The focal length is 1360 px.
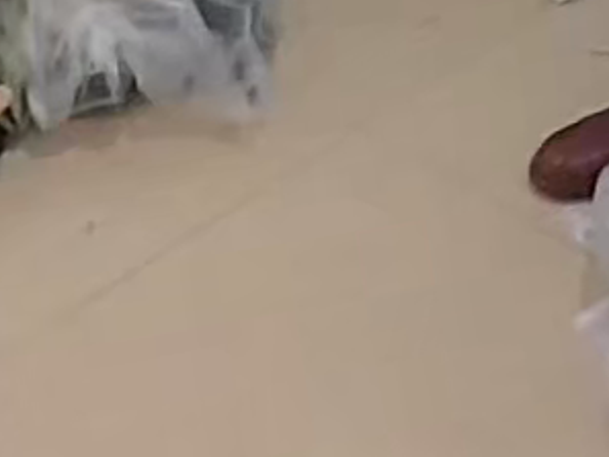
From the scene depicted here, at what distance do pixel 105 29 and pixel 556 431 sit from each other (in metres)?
0.65

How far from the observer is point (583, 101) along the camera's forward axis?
5.582 ft

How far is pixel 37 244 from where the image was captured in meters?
1.39

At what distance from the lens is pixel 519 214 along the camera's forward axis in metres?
1.37

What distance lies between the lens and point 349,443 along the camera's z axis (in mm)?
1166

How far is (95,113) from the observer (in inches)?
58.15

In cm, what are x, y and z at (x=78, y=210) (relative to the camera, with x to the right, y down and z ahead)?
(-23.6, -2.0, 142.1)

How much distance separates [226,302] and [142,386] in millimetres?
128

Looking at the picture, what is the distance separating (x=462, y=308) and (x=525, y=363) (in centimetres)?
8.6

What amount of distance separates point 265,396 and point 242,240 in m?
0.21

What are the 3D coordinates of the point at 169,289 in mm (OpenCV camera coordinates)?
(-133, 60, 1338)

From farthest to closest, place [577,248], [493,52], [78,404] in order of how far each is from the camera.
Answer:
[493,52] > [577,248] > [78,404]

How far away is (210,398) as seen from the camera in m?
1.22

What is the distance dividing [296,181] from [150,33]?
0.771 ft

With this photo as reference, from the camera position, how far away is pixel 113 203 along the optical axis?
142.3 centimetres

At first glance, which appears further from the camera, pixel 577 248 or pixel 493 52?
pixel 493 52

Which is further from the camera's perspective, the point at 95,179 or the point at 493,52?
the point at 493,52

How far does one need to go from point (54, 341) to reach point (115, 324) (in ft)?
0.20

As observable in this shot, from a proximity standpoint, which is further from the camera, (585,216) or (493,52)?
(493,52)

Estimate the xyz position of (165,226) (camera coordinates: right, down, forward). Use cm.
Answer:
(-14.4, -0.2, 140.4)

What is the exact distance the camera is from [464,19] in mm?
1756

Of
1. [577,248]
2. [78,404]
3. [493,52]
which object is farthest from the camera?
[493,52]

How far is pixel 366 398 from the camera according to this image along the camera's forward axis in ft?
3.94
